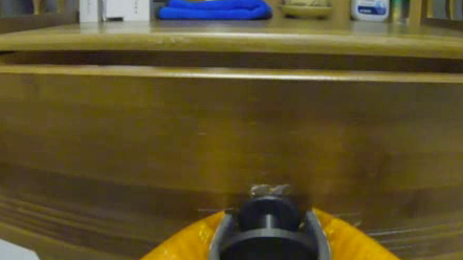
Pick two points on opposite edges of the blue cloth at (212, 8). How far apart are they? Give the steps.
Physical span ≈ 13.6 cm
Opposite edges: (162, 8), (269, 8)
Span in the image = 269 − 162 = 107 px
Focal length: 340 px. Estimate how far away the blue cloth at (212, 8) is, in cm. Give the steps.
Depth = focal length × physical span / span in the image = 340 × 13.6 / 107 = 43.2 cm
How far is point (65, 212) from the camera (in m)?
0.138
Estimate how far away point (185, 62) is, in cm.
22.1
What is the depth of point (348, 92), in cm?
12.8
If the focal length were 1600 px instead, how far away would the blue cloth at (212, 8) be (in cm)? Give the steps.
Depth = focal length × physical span / span in the image = 1600 × 13.6 / 107 = 203.4 cm
